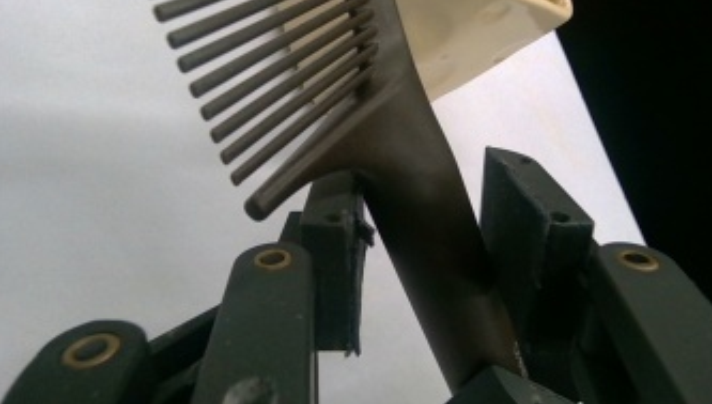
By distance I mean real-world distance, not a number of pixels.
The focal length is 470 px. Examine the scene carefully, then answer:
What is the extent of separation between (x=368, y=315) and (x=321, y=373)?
0.118 feet

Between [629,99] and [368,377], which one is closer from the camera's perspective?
[368,377]

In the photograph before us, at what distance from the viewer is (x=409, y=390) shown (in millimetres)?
212

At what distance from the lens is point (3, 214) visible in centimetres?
13.6

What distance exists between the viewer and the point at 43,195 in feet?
0.471

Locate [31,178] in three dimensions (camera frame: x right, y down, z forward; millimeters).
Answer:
(-98, -7, 143)

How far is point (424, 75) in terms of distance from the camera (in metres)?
0.199

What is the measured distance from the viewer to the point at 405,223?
0.096 meters

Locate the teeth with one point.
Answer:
(274, 63)

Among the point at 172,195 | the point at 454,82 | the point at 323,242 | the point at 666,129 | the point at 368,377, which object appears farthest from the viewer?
the point at 666,129

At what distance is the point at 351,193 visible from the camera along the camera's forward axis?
0.091 metres

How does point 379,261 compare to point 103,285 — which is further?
point 379,261

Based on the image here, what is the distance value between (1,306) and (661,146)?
116.5 centimetres

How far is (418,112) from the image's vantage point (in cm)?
9.2

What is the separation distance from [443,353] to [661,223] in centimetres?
110.7

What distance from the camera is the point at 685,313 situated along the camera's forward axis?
0.059 meters

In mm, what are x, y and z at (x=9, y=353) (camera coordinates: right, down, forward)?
(-91, 40, 127)

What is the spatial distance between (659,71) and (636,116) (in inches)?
4.22
